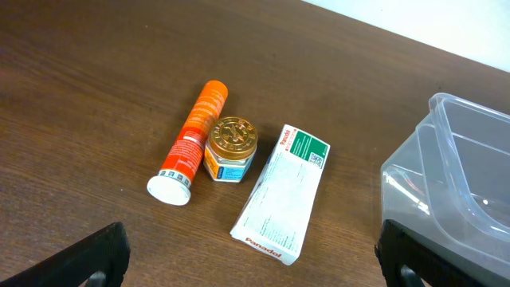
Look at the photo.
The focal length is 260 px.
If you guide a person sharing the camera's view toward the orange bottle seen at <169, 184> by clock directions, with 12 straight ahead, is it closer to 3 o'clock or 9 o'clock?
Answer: 9 o'clock
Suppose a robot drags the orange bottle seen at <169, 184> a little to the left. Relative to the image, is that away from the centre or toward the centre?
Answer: away from the centre
